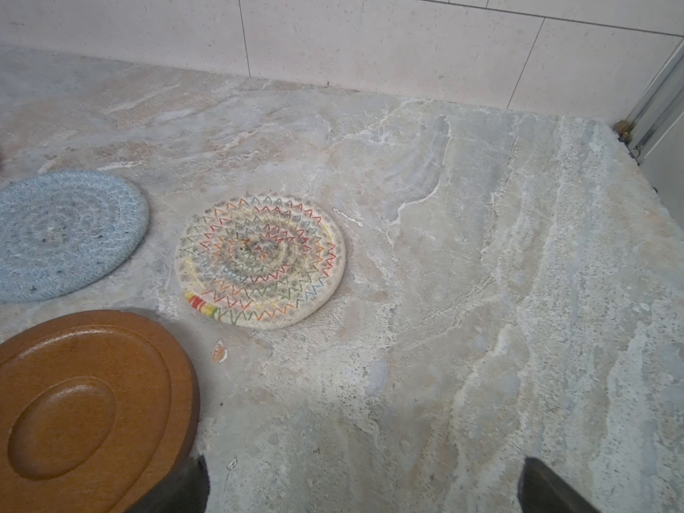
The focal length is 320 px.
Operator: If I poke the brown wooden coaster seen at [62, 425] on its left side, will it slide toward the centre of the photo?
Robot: Yes
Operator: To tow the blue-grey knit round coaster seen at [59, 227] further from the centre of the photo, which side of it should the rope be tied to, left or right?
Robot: Left
